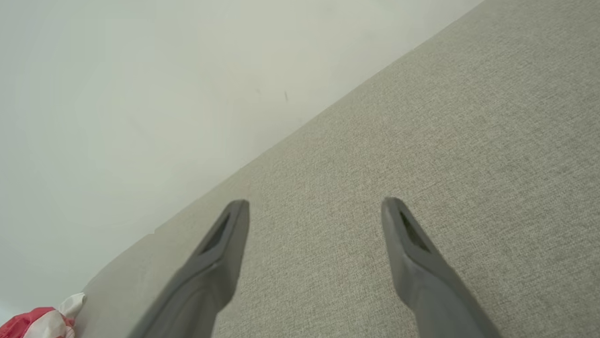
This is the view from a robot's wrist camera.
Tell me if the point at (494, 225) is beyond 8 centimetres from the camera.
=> yes
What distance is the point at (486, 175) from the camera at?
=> 19.5 centimetres.
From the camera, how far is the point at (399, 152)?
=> The depth is 26.4 centimetres.
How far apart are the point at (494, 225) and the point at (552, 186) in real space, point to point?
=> Estimated: 3.7 centimetres.
